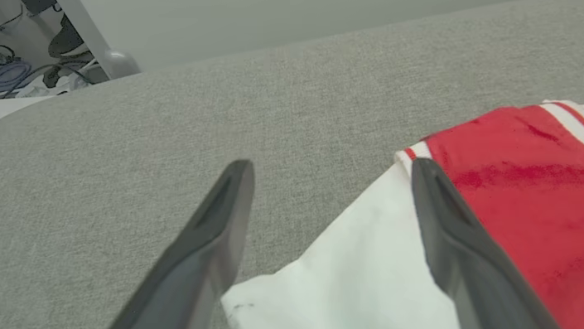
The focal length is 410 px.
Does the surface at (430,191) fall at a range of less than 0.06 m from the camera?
no
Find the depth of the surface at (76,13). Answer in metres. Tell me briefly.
Estimated at 0.53 m.
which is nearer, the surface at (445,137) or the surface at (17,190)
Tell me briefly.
Going with the surface at (445,137).
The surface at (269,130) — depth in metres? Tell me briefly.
Maybe 0.24 m.
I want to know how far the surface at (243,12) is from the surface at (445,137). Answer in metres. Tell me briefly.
0.41 m or so.
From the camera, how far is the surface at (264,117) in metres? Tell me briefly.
Depth: 0.25 m.
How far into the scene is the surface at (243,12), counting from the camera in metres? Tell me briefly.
It's about 0.53 m away.
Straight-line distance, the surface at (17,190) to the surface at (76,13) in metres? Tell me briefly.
It's about 0.36 m.
